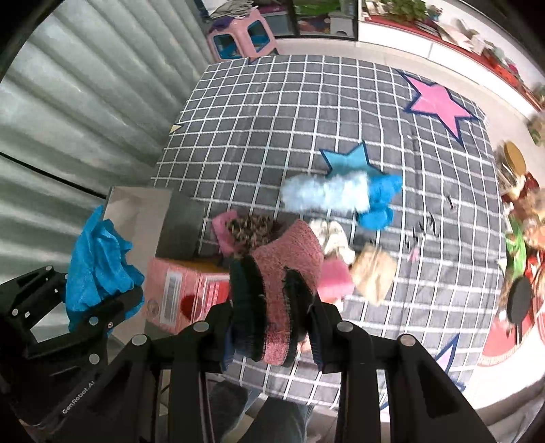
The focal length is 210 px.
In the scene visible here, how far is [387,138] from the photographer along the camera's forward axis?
12.95 inches

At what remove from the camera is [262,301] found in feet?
0.286

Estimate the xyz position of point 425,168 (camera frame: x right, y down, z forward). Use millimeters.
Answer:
(281, -119, 302)

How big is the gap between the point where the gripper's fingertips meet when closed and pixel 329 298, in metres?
0.139

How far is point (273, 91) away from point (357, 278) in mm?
424

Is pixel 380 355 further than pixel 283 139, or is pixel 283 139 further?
pixel 283 139

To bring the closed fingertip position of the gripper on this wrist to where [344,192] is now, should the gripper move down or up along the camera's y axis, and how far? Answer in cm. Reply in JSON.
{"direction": "up", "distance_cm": 9.0}

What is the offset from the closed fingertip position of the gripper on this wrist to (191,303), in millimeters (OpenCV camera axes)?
(-88, 37, 68)

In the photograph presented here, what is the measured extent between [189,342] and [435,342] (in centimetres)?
39.2

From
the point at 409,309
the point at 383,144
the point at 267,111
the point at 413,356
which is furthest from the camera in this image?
the point at 267,111

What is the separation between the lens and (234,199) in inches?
14.60

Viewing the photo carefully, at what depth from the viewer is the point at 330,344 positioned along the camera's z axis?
0.072 m

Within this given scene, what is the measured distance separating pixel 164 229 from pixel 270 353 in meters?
0.259

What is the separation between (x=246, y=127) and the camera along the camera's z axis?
0.396m

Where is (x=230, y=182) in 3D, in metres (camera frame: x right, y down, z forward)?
(-0.084, -0.094, 0.380)

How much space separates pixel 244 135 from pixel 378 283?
14.39 inches

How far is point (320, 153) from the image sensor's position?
0.355 metres

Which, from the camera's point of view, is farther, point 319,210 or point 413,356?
point 319,210

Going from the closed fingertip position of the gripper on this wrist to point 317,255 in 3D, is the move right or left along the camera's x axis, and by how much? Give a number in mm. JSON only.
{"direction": "right", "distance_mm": 21}

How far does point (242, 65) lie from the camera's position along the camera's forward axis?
439 mm

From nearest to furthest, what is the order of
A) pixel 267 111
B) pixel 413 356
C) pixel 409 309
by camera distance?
1. pixel 413 356
2. pixel 409 309
3. pixel 267 111

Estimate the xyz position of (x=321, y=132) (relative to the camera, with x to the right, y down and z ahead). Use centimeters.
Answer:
(8.9, -19.0, 36.0)

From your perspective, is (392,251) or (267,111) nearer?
(392,251)

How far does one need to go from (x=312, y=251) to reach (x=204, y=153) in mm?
389

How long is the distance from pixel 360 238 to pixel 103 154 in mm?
976

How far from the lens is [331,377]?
0.898 feet

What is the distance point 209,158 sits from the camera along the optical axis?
0.403m
